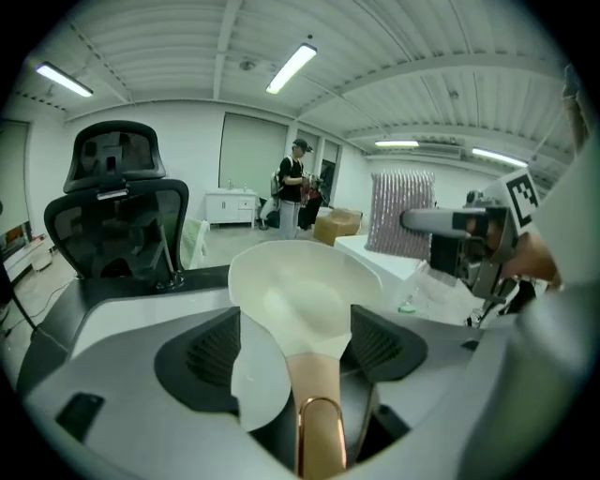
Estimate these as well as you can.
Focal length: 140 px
Farther one, the spot at pixel <373, 287> or the spot at pixel <206, 217>?
the spot at pixel <206, 217>
What distance separates the spot at pixel <373, 287> from the spot at pixel <261, 113>?
roughly 13.1 ft
camera to the spot at pixel <224, 340> longer than camera to the spot at pixel <307, 252>? Yes or no?
no
Estimate the distance from the camera to the spot at pixel <301, 221>.
roughly 10.5 ft
Report the depth value at the spot at pixel <251, 196>.
roughly 9.4 ft
